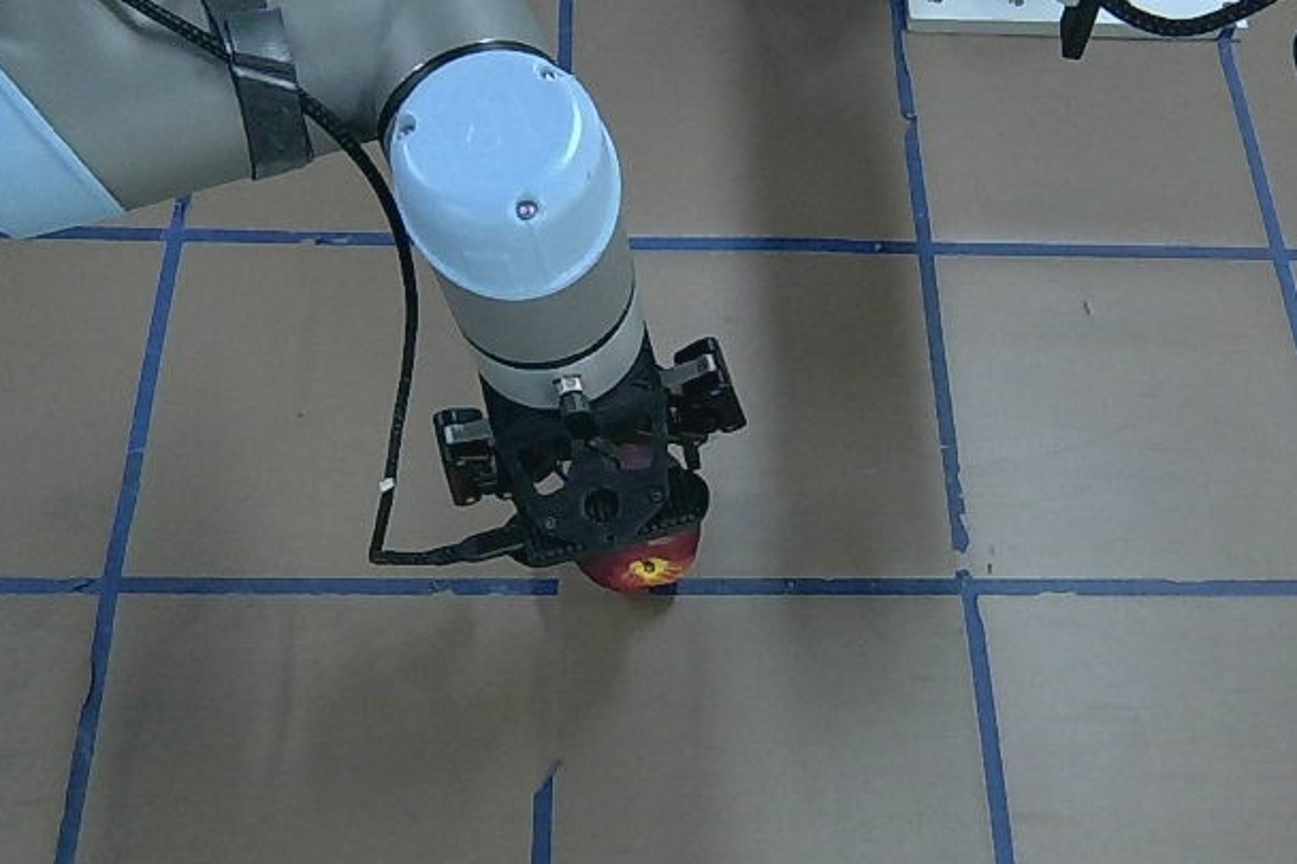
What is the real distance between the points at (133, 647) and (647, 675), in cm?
28.6
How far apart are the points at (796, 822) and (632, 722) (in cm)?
10.3
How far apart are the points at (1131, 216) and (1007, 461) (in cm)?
21.3
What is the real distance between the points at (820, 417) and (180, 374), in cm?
39.3
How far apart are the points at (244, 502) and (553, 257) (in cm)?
42.5
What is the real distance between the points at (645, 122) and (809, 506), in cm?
30.6
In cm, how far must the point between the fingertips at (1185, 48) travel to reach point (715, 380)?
25.3
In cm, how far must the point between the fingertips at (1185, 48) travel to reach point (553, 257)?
26.8
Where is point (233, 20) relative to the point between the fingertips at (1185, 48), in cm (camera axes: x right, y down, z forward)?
-36.3, -0.1, -4.3
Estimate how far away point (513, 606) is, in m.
0.84
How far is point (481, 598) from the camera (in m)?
0.84
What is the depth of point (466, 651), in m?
0.83
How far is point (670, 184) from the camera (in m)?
1.00
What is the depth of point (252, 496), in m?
0.87
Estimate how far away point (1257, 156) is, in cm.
103.7
